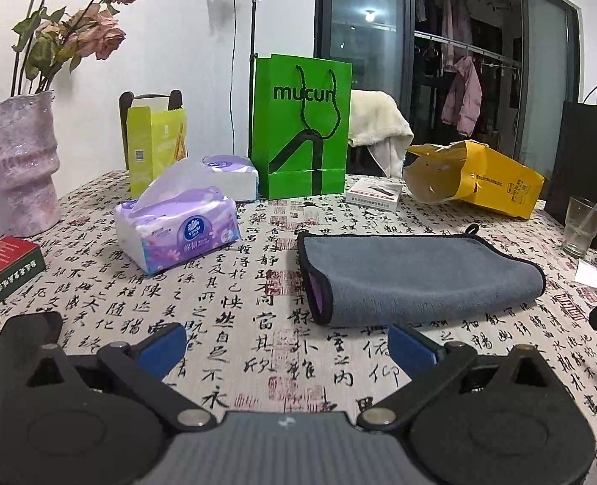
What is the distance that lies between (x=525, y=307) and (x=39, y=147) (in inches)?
28.63

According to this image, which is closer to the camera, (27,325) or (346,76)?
(27,325)

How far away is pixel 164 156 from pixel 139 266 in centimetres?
27.7

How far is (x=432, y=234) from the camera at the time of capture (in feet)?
1.589

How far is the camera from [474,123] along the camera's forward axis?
7.584ft

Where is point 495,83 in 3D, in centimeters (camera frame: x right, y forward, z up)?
(235.1, 286.6, 188.9)

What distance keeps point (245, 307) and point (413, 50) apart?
219.5 centimetres

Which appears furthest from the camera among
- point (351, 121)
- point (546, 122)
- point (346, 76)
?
point (546, 122)

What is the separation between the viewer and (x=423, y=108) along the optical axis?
3077 mm

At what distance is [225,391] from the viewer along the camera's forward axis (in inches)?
8.02

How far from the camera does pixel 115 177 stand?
2.375 feet

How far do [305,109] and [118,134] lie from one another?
62.4 centimetres

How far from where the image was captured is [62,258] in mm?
337

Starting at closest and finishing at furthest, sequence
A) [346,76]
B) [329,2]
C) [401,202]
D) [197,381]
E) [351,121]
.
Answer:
[197,381] < [346,76] < [401,202] < [351,121] < [329,2]

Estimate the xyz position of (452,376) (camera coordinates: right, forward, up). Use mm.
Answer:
(42, 73, -36)

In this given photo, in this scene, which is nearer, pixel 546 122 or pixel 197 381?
pixel 197 381

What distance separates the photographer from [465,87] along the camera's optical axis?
228.4cm

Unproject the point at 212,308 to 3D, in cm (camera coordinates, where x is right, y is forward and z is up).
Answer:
(-8.2, 28.9, -6.3)

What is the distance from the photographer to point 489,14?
2.512 metres

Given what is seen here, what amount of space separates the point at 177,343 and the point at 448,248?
0.394 metres

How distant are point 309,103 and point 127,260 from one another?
40.3cm

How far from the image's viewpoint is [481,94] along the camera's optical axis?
86.32 inches

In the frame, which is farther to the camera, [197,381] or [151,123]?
[151,123]
